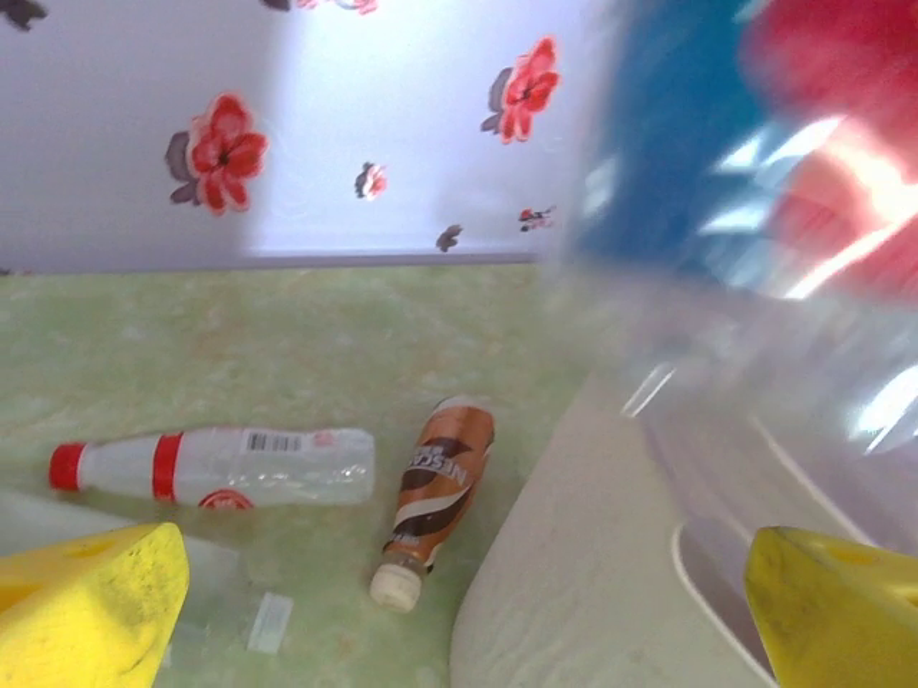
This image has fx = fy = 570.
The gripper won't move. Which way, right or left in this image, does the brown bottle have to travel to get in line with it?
Right
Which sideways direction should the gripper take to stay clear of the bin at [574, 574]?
Left
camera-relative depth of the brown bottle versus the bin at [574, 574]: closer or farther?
Farther
